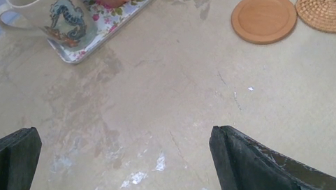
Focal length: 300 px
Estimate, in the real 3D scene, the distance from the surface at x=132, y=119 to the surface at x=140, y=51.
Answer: about 118 millimeters
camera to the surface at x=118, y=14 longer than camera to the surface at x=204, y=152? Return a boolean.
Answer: true
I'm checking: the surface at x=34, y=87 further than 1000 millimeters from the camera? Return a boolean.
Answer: false
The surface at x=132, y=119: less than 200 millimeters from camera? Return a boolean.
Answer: false
